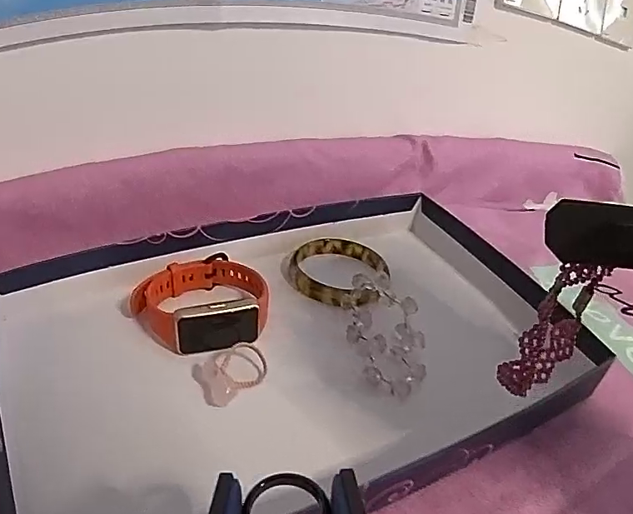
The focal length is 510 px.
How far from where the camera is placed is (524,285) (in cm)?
30.3

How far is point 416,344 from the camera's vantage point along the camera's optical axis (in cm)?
27.4

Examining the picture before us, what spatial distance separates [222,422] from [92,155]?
22.7cm

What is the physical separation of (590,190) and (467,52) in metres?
0.270

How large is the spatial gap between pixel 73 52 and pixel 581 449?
1.265 feet

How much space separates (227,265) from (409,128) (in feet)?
0.814

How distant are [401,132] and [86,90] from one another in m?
0.271

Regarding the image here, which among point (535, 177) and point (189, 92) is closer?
point (189, 92)

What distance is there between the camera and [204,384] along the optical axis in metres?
0.232

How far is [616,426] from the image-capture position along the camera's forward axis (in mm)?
242

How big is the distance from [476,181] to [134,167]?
1.050 ft

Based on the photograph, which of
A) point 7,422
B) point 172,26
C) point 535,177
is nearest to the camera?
point 7,422

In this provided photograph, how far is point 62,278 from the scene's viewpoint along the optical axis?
0.262m

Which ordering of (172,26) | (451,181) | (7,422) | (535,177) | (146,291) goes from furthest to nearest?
(535,177)
(451,181)
(172,26)
(146,291)
(7,422)

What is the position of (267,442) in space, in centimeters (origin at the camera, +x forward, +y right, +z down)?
(20.9, -2.1, 7.9)

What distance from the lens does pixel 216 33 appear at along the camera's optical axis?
13.32 inches

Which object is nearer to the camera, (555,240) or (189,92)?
(555,240)

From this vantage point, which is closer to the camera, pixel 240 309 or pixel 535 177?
pixel 240 309

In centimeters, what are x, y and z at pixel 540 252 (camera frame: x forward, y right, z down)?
(39.0, 18.1, -0.9)

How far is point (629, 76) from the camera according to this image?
56.1 cm

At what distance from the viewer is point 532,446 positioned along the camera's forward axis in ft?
0.738

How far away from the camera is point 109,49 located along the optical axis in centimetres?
30.8

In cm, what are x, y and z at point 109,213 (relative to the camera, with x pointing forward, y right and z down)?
(34.0, -14.4, -3.5)
